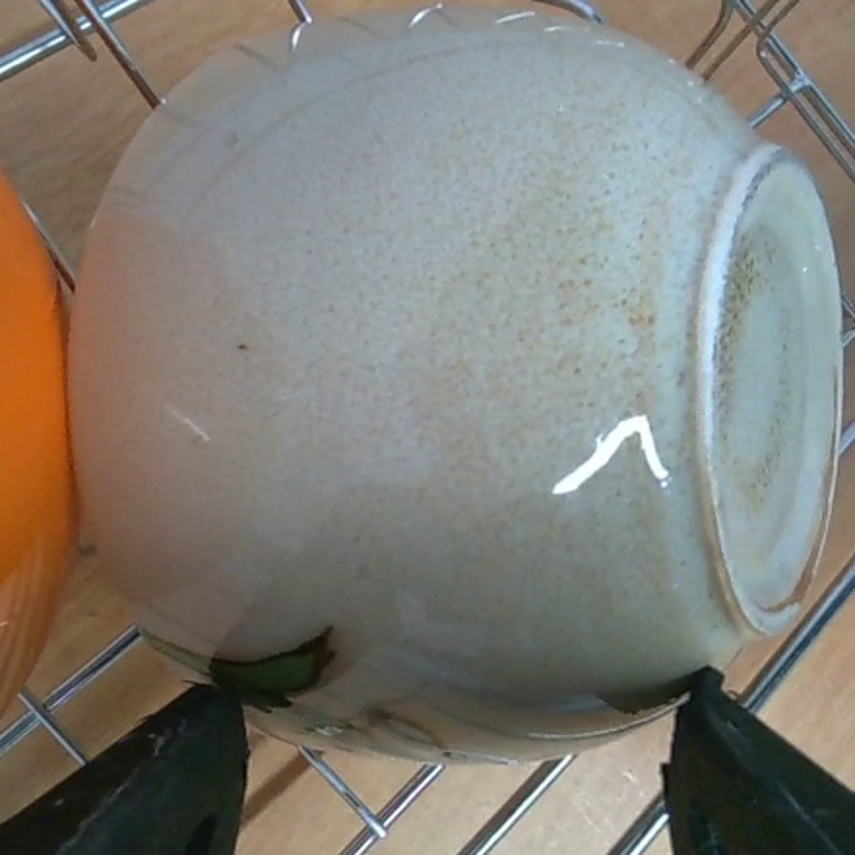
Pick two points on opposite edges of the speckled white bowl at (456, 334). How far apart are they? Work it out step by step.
Physical size ≈ 9.8 cm
Opposite edges: (70, 385), (840, 385)
Size in the image = 840 − 70 = 770 px
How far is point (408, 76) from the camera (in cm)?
7.8
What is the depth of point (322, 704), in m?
0.085
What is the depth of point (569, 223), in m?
0.073
